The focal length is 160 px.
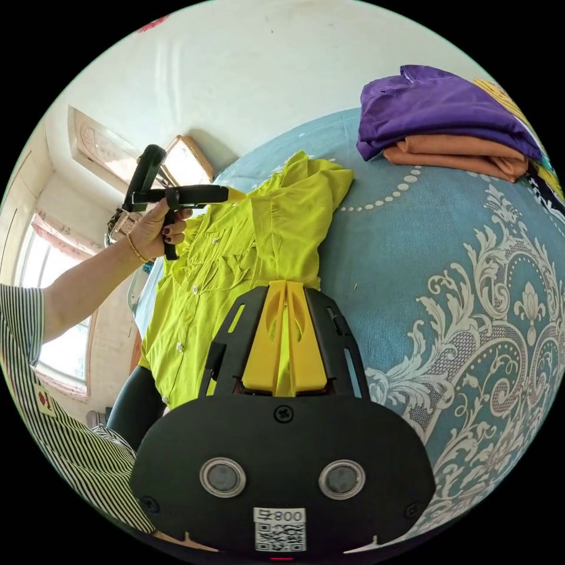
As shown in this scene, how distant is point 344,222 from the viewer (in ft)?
0.796

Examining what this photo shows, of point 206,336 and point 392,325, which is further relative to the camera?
point 206,336

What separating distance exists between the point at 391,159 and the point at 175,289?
724 mm

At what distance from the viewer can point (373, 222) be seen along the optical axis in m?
0.213

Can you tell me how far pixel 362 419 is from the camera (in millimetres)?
41

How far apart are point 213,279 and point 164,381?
13.26 inches

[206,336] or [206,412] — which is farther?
[206,336]

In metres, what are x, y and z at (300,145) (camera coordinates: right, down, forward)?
(0.059, -0.492, 0.449)

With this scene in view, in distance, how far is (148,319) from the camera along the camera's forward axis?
67.8cm

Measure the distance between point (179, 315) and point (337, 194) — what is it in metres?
0.496

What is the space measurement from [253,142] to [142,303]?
1.225 metres

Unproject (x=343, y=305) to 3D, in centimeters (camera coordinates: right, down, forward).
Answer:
(7.4, 2.3, 19.7)

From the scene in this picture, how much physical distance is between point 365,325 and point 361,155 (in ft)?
1.093

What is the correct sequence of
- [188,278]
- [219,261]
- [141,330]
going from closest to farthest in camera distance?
[219,261] → [188,278] → [141,330]

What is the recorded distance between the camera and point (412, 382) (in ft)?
0.388

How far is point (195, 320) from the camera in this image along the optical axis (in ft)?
1.223

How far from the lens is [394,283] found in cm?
16.9

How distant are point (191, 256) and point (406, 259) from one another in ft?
2.028

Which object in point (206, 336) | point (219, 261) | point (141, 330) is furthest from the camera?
point (141, 330)

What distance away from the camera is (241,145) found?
0.757 metres

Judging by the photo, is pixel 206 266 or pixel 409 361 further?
pixel 206 266

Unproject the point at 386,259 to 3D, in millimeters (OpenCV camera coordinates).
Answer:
(131, -35, 184)

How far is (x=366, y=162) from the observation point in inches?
10.30
